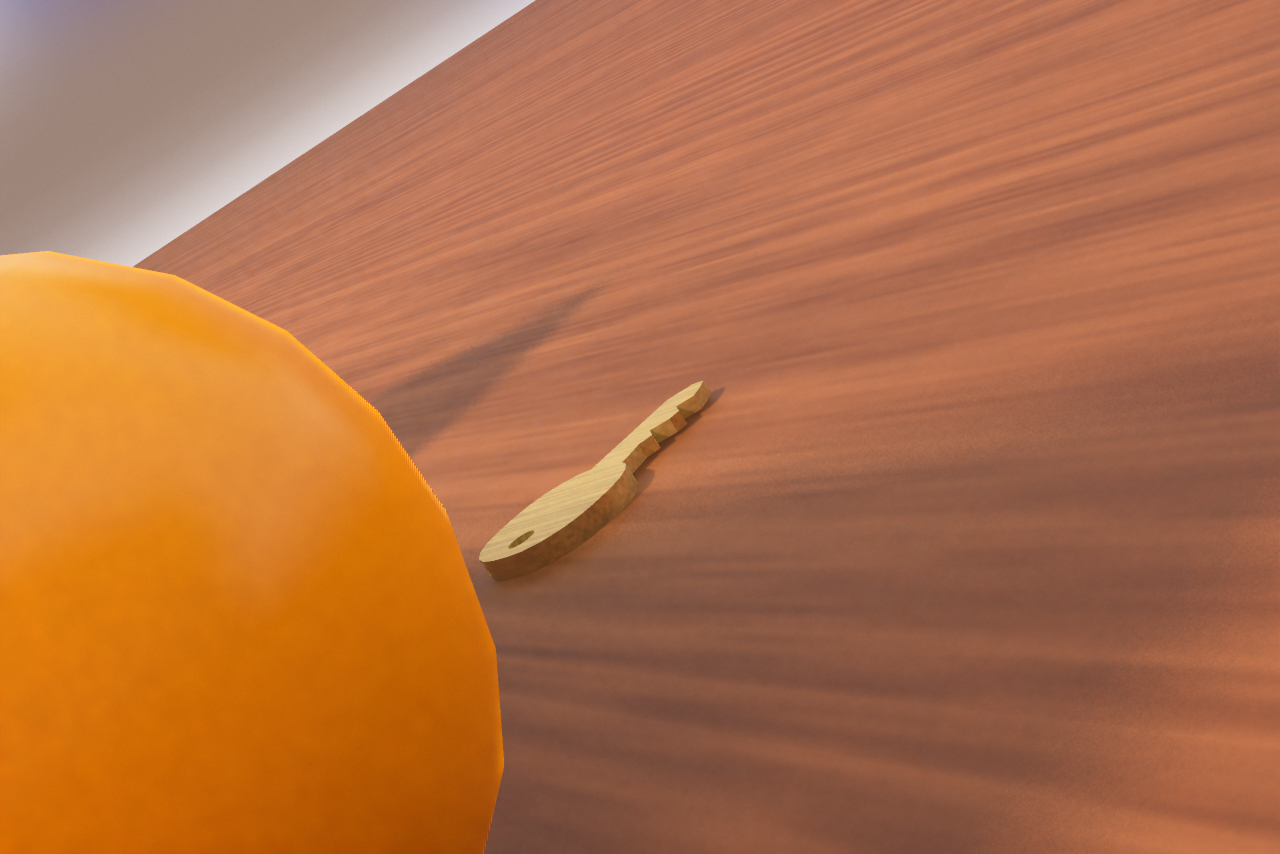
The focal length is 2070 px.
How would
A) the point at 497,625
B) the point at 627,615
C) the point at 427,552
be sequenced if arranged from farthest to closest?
the point at 497,625, the point at 627,615, the point at 427,552

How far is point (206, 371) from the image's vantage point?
0.458 ft

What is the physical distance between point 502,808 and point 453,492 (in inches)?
5.76

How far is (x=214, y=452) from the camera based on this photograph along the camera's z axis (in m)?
0.13

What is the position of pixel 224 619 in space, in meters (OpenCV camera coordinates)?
(-0.026, 0.012, 0.128)

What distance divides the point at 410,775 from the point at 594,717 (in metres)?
0.06

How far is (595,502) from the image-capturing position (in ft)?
0.86

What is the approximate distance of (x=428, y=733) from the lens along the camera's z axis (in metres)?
0.14

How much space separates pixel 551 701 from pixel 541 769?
1.7 centimetres

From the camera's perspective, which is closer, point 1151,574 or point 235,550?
point 235,550

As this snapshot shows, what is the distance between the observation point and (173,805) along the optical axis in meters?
0.12

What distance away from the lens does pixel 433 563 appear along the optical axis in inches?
5.79

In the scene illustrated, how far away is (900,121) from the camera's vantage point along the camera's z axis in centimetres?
40.3

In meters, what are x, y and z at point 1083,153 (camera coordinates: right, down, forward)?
(0.062, -0.038, 0.290)

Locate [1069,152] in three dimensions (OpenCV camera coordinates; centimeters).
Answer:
(6.1, -3.9, 29.6)

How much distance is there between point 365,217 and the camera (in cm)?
115.9

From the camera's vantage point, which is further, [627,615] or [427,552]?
[627,615]

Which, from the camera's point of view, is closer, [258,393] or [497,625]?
[258,393]

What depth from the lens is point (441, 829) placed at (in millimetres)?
142

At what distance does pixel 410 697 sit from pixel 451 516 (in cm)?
18.1

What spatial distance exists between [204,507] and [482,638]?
0.03 metres

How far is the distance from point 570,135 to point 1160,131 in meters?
0.58

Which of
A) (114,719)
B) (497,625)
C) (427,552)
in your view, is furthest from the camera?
(497,625)
